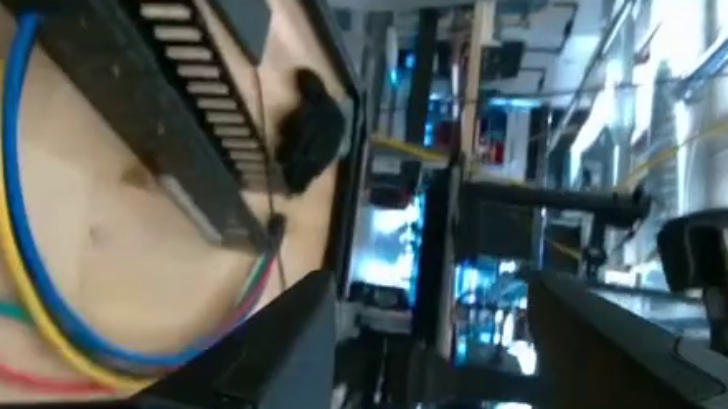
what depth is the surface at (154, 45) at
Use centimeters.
28.9 centimeters
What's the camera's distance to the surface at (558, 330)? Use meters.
0.087 meters
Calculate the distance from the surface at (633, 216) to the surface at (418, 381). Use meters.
0.726 meters
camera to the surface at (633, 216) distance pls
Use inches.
44.4 inches
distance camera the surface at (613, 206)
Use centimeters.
113.5 centimeters
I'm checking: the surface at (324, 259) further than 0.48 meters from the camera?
yes
